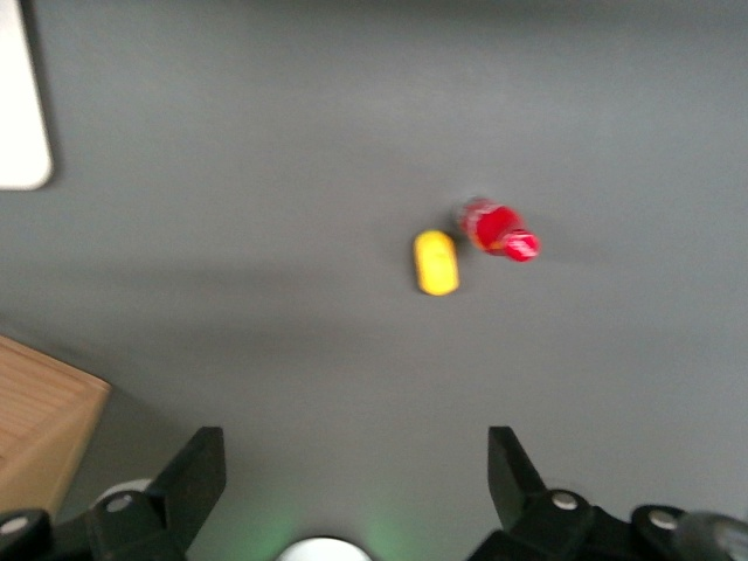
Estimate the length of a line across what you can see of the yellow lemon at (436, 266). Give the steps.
Physical size ~ 7.9 cm
Edges: (432, 231), (440, 296)
Apparent size = sqrt((440 - 432)**2 + (296 - 231)**2) = 65 px
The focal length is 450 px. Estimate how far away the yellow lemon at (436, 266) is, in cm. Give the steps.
Depth = focal length * physical size / apparent size = 450 * 7.9 / 65 = 54.7 cm
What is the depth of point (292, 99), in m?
0.52
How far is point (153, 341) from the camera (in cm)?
59.8
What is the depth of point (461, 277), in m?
0.58
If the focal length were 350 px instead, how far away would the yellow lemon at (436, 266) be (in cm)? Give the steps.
Depth = focal length * physical size / apparent size = 350 * 7.9 / 65 = 42.5 cm
